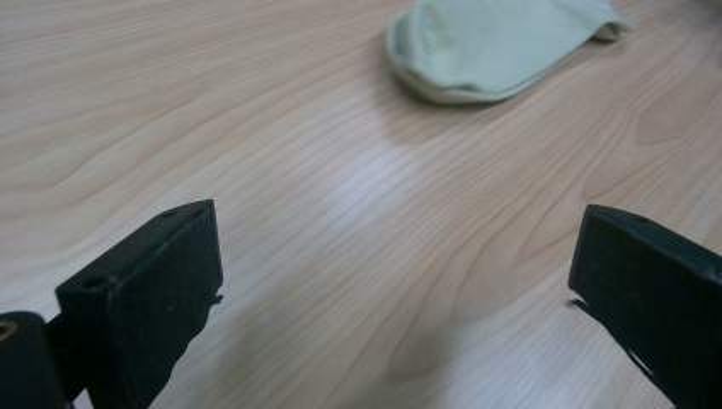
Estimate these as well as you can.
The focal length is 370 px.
Input: How far does the camera sit from the point at 320,198 in centimeters? Leave out the unit.
Output: 14.0
Input: Taking the point at 53,227 as the closer one, how much farther is the point at 557,31 in centimeters? Leave out the unit.
Output: 9.7
Input: How far does the point at 639,50 lie from the point of view of this shot in centimeters? Leave out the unit.
Output: 23.9
Input: How much distance separates the camera from the point at 295,36 in centimeters? Leave out the unit.
Output: 18.7
